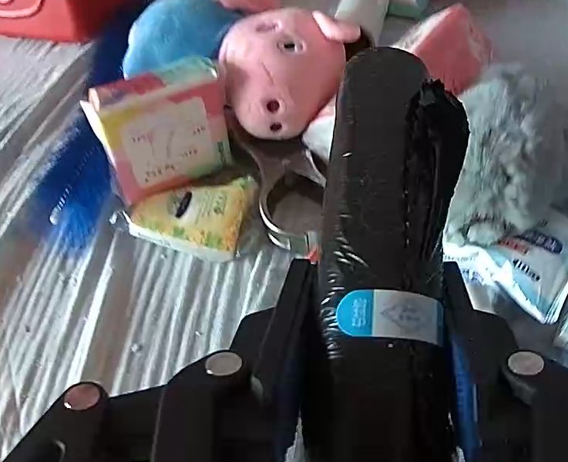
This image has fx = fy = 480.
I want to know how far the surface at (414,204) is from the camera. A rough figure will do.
About 11 cm from the camera.

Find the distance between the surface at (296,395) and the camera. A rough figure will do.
I'd estimate 9 cm.

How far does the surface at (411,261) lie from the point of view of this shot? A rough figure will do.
10 cm.

